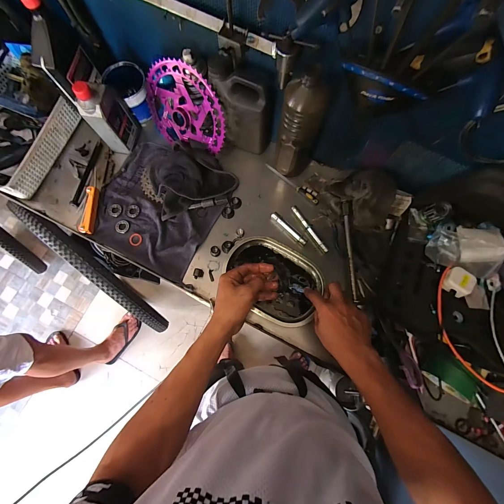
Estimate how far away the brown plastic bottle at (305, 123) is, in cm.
53.5
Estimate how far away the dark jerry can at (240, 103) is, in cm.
56.5
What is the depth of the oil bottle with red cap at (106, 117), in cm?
59.5
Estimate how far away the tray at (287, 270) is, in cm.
57.9
